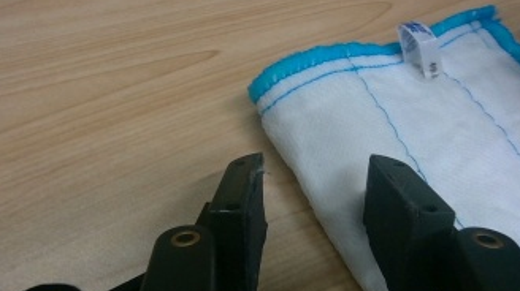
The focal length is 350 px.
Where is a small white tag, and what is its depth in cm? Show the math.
Location: (417, 38)
Opposite edges: (414, 22), (427, 78)
Span in the image = √((427 − 414)² + (78 − 22)²) = 57 px
Actual span ≈ 2.1 cm
Distance = focal length × actual span / span in the image = 350 × 2.1 / 57 = 12.9 cm
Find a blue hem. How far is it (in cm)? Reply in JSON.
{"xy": [305, 59], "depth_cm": 10.5}
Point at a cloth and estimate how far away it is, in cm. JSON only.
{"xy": [487, 132], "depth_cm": 12.6}
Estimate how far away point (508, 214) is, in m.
0.104
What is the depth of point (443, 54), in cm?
14.9
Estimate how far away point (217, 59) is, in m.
0.141
